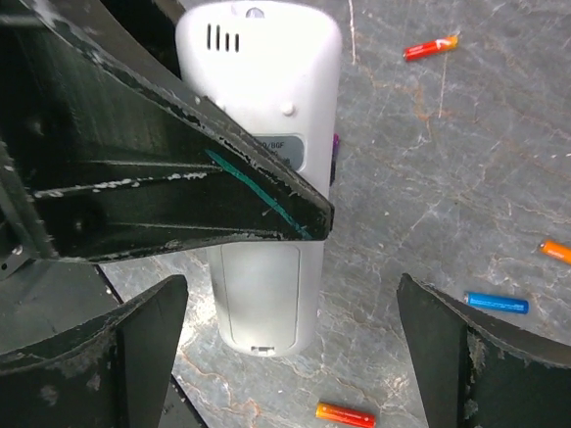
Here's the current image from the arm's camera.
Input: In a straight line, how far is the orange battery seen at [327, 411] from the fingertips?
A: 30.3 centimetres B: 17.3 centimetres
Output: B: 17.3 centimetres
Input: Along the gripper's pointing direction, would the blue battery seen at [492, 303] lie beyond a 2 centimetres advance?
A: Yes B: No
Output: A: Yes
Input: How far forward, along the gripper's axis, is the white remote control from the tips of the jaws?
A: 2.7 centimetres B: 1.5 centimetres
Output: B: 1.5 centimetres
